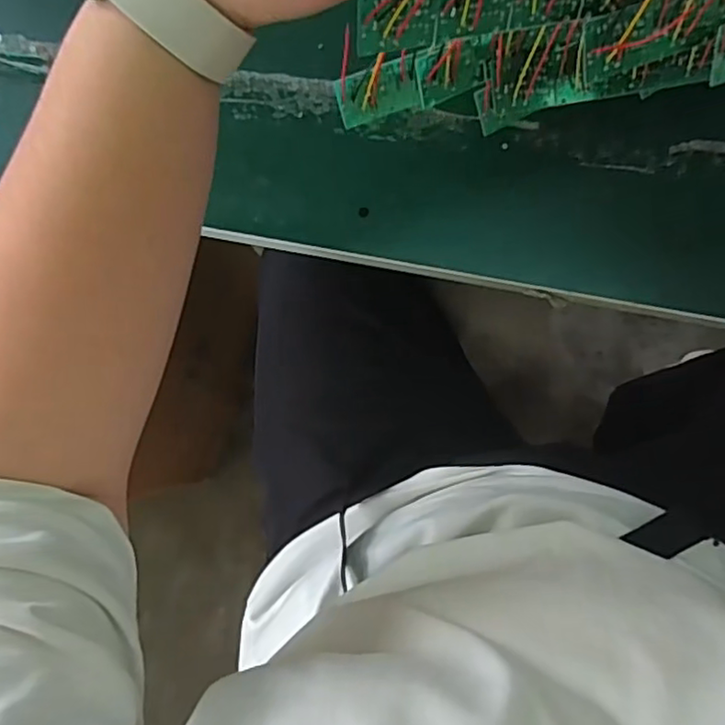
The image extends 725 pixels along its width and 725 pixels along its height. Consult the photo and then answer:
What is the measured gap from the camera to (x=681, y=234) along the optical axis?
374mm

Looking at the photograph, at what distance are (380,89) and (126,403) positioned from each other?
0.21m

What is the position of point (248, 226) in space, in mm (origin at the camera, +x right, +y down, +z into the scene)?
(-70, -84, 391)

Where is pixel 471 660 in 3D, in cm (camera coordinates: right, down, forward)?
(4.4, 12.0, 25.5)

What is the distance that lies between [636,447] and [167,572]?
805 mm

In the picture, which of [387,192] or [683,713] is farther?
[387,192]

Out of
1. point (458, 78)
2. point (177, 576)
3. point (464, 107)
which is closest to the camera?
point (458, 78)

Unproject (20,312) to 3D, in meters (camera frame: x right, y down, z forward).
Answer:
(-0.122, -0.018, 0.229)

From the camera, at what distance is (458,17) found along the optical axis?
0.859ft

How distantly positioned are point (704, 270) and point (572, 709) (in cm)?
26.2

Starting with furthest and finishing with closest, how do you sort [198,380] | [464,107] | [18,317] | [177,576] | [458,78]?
[177,576]
[198,380]
[464,107]
[458,78]
[18,317]

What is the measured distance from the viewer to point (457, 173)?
1.261 ft

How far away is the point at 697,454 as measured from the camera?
719mm

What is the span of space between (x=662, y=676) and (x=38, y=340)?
0.29 meters

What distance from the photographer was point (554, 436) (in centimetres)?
111.0

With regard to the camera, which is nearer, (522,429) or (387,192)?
(387,192)

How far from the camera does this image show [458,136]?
38.3cm

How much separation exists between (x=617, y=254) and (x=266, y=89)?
24.1 centimetres

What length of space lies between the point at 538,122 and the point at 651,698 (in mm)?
307

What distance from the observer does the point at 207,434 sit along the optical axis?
1.07 metres

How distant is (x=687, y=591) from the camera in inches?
12.74

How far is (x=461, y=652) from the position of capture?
261 millimetres
